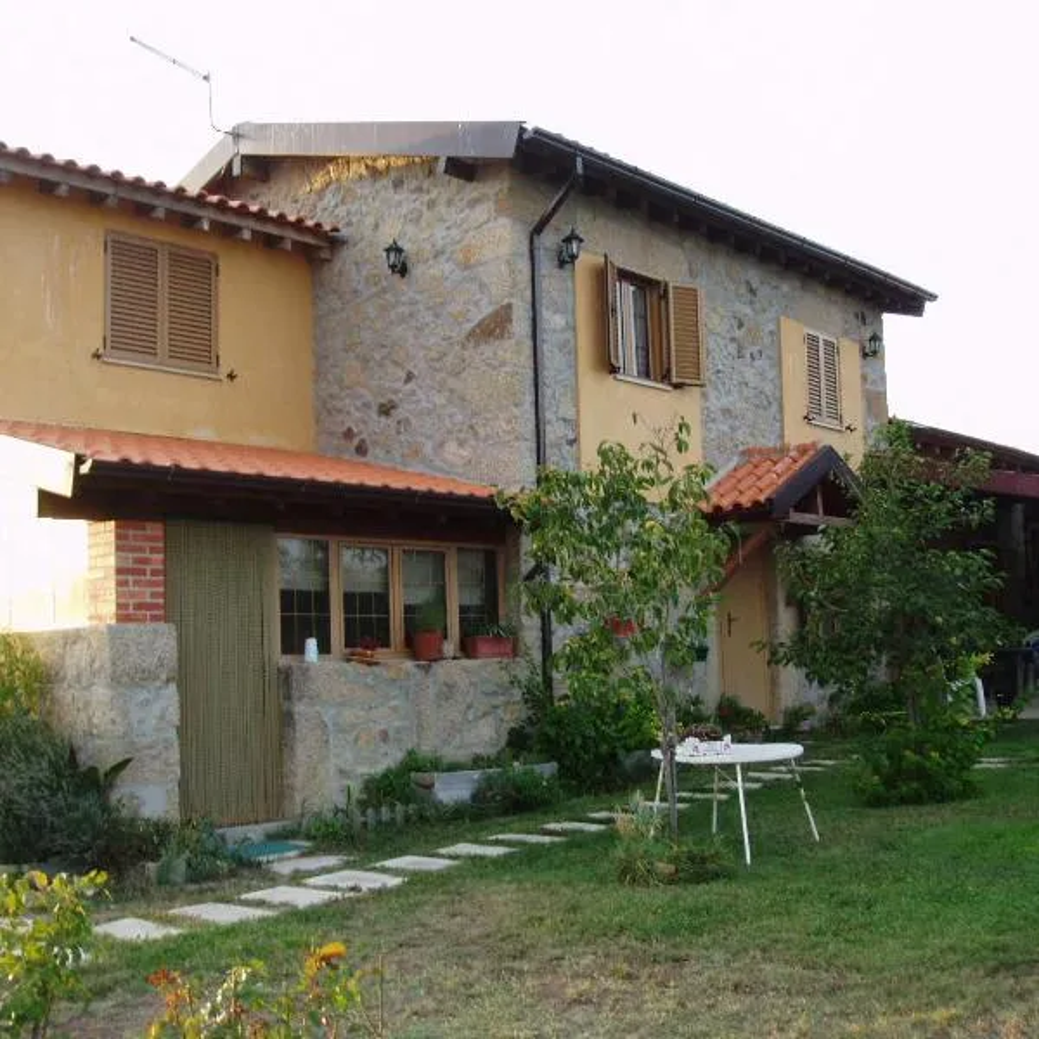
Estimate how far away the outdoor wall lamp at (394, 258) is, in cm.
1214.8
